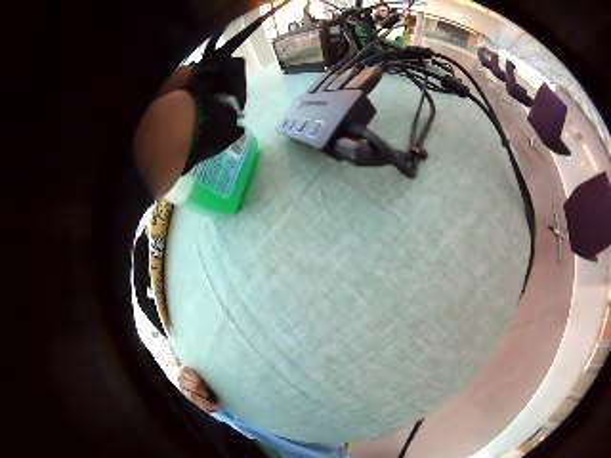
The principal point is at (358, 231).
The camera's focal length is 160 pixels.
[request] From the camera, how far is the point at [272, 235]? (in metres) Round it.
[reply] 0.10 m
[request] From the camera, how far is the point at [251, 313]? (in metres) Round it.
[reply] 0.09 m
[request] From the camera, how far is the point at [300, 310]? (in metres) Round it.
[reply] 0.09 m
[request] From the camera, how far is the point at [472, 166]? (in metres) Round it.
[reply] 0.11 m
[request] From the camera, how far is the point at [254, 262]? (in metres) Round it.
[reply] 0.10 m
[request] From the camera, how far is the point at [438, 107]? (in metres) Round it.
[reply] 0.12 m
